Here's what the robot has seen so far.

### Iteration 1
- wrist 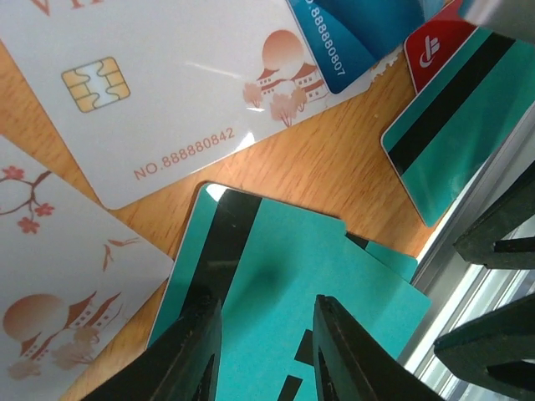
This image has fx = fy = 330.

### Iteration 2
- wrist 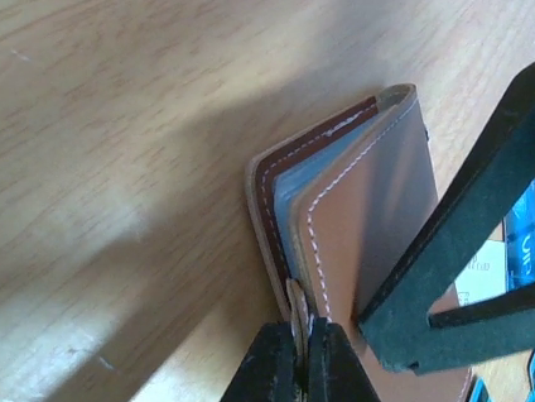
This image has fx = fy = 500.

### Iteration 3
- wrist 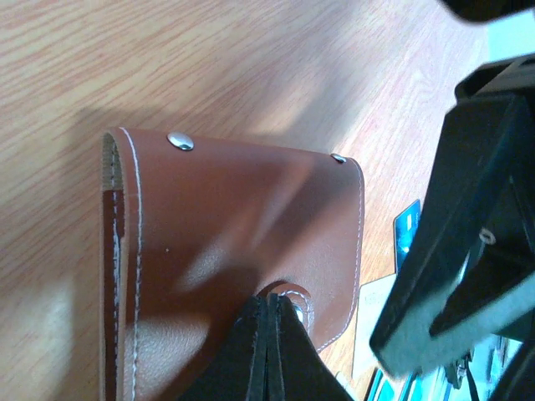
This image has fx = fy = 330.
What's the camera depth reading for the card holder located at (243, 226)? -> Approx. 3.8 inches
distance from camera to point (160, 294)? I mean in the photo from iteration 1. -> Approx. 3.5 inches
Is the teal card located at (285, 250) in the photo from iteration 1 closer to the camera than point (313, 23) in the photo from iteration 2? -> Yes
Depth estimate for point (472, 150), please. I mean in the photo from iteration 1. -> Approx. 5.4 inches
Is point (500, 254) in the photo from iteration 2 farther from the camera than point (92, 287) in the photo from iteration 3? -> Yes
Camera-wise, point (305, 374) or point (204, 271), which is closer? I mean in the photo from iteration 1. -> Point (204, 271)
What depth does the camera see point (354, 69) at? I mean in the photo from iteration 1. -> Approx. 3.9 inches
